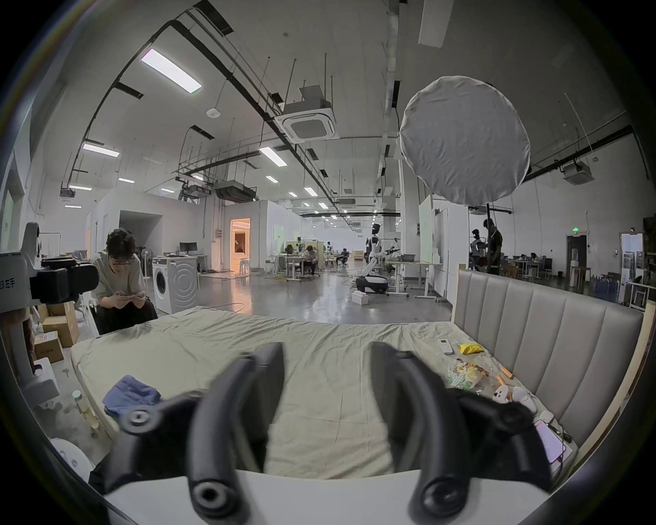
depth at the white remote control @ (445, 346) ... 77.3 cm
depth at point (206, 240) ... 707.4 cm
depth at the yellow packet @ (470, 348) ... 66.6 cm
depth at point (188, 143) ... 529.6 cm
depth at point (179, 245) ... 614.0 cm
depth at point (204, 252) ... 704.2 cm
